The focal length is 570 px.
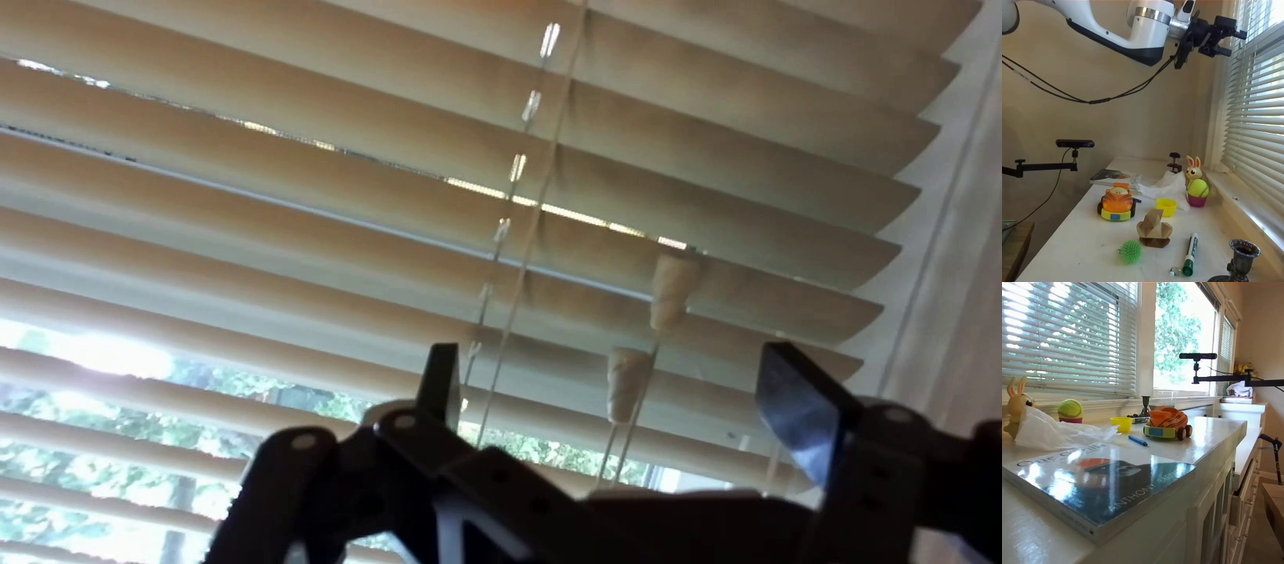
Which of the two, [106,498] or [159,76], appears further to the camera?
[106,498]

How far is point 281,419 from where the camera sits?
0.186 metres

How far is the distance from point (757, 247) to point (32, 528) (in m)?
0.257

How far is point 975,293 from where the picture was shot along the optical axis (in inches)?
7.14

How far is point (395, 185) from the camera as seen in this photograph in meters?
0.173

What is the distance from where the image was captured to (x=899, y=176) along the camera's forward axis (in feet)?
0.598

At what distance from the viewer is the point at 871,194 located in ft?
0.598

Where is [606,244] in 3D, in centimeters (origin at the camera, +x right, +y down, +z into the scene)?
(3.2, -1.3, 18.0)

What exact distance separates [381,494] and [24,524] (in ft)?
0.535

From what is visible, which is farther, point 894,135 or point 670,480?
point 670,480

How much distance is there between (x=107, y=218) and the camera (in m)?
0.174

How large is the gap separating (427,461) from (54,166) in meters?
0.149

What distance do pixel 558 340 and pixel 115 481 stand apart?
0.498 ft

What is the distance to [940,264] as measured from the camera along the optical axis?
188 millimetres

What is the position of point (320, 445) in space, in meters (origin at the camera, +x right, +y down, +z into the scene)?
(-0.034, 0.029, 0.106)

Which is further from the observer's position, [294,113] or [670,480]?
[670,480]

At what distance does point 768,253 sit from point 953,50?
0.266 ft

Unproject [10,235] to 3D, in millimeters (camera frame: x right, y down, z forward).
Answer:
(-146, -15, 170)

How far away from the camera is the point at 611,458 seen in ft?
0.654

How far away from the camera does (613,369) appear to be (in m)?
0.191
